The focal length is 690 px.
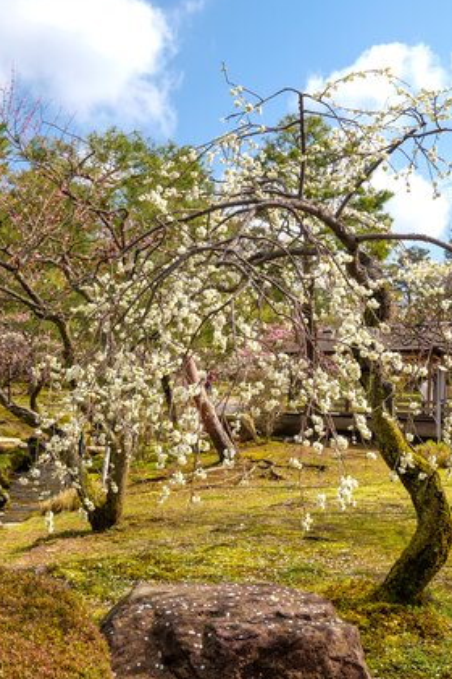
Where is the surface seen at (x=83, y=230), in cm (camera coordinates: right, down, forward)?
(-339, -260, 1655)

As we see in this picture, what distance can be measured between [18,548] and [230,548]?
355cm

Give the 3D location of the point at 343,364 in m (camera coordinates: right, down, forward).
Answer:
(1.05, 0.22, 6.11)

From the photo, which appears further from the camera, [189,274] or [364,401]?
[189,274]

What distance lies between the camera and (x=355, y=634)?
484 centimetres

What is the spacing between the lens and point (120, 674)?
436 centimetres

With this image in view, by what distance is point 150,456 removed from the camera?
20633 mm

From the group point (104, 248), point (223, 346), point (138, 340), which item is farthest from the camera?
point (104, 248)

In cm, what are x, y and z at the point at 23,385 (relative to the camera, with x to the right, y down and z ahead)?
(-897, 204, 3095)

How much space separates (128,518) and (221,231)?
6624 mm

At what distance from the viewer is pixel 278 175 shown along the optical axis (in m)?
9.51

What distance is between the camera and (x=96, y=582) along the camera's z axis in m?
7.76

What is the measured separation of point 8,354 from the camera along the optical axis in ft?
77.3

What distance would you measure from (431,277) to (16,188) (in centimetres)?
1227

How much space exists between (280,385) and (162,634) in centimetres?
247

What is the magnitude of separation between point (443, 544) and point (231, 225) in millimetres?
4393

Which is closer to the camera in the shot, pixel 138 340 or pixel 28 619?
pixel 28 619

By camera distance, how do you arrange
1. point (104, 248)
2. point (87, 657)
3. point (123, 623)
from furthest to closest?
1. point (104, 248)
2. point (123, 623)
3. point (87, 657)

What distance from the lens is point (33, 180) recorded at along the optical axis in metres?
18.0

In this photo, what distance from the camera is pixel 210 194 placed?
8.30 m

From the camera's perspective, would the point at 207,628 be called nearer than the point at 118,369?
Yes

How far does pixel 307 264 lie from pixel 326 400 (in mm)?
2611

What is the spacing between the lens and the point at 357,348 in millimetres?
6631
